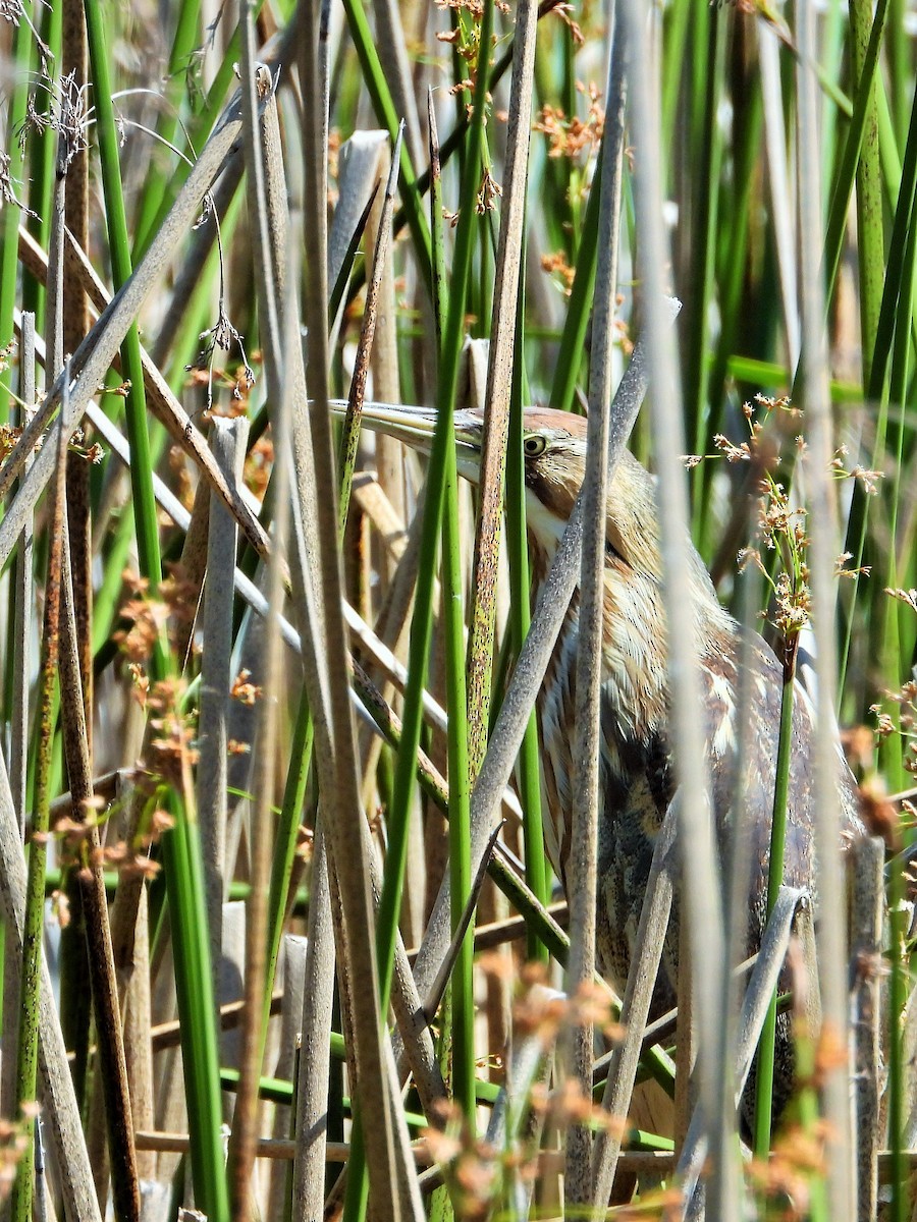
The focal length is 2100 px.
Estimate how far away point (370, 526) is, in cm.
151.2
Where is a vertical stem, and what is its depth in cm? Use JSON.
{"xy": [772, 893], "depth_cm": 101.7}
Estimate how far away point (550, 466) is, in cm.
151.6
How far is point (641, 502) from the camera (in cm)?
149.5
